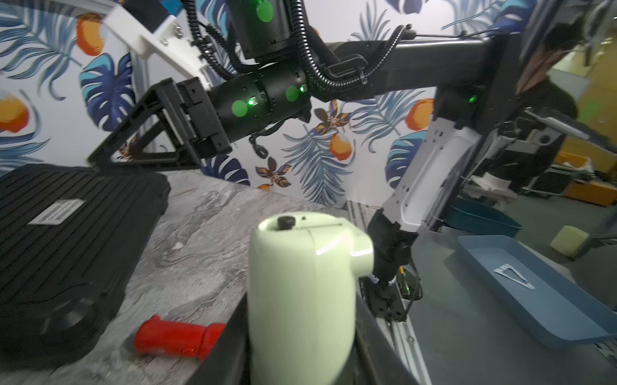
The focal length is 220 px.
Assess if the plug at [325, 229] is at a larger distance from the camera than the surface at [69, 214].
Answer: No.
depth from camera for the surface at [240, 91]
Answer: 20.0 cm.
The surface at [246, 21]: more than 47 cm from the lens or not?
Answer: No.
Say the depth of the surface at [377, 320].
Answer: 42.6 cm.
